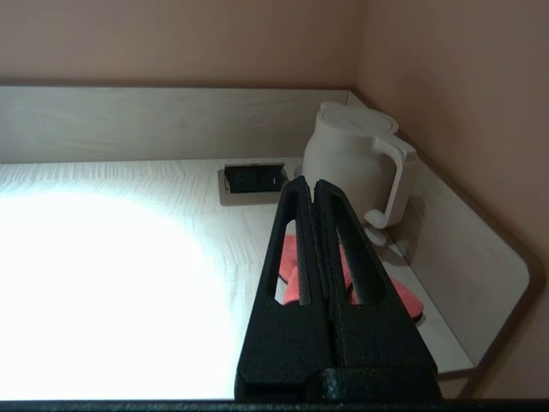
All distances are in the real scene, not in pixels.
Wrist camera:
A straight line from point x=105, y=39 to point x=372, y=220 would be 21.8 inches long.
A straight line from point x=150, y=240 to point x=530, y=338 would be 19.9 inches long.
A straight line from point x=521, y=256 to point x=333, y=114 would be 11.9 inches long.
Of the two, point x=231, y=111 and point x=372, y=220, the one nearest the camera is point x=372, y=220.
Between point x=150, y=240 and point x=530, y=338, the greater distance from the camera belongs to point x=150, y=240.
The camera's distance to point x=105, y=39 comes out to 25.7 inches.
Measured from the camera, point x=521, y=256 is 13.8 inches away.
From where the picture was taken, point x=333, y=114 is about 21.1 inches away.
